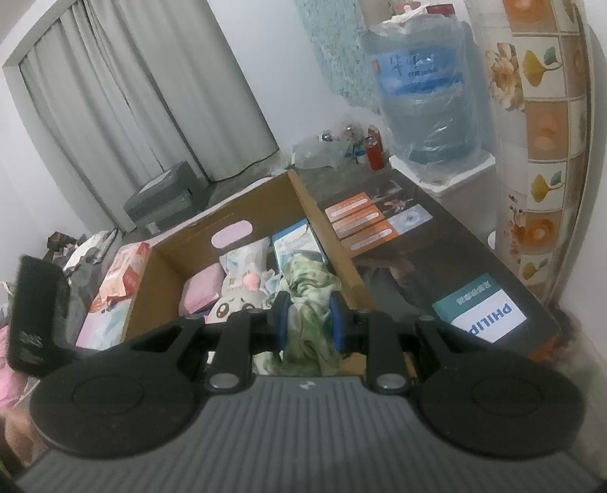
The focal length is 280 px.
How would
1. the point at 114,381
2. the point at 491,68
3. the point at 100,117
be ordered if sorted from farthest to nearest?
the point at 100,117
the point at 491,68
the point at 114,381

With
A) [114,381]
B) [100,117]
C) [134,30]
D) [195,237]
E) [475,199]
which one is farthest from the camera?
[100,117]

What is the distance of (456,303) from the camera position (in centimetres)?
34.1

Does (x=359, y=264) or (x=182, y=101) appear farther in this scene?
(x=182, y=101)

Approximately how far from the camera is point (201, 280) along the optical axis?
45.3cm

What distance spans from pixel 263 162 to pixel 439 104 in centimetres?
209.3

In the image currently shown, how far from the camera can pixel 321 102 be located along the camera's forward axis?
6.751 feet

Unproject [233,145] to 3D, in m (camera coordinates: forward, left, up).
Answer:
(2.416, 0.697, 0.775)

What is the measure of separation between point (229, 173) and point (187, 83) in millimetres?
936

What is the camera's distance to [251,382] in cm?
5.8

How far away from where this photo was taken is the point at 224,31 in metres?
1.677

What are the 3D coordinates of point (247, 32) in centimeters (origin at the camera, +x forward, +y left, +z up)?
(168.8, 47.2, 148.3)

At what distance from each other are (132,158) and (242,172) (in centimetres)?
114.0

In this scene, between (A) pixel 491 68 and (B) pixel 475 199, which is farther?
(B) pixel 475 199

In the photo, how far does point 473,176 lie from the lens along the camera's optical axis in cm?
66.0

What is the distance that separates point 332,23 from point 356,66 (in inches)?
11.95

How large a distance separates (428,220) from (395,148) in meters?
0.308

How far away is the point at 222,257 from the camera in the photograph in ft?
1.566

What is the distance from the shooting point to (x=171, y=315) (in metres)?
0.408

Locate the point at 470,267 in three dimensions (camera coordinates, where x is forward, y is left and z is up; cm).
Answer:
(37.4, -23.8, -5.4)

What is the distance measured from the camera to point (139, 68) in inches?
71.92

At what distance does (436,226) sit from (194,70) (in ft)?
7.711

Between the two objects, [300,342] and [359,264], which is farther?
[359,264]
